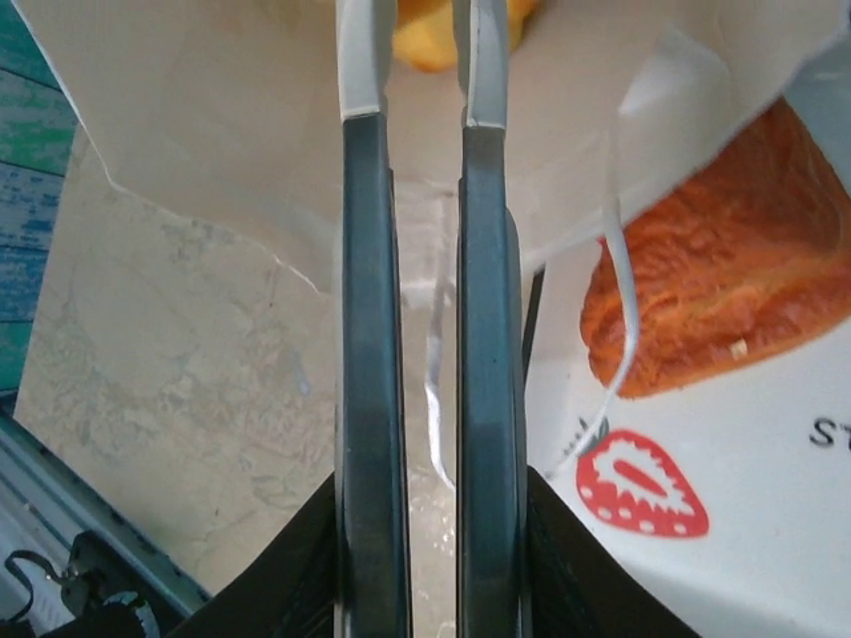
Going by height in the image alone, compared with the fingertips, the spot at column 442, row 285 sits higher.
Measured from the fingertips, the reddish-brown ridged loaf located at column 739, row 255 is 0.155 m away.
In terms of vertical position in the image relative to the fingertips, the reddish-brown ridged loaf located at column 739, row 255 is further up.
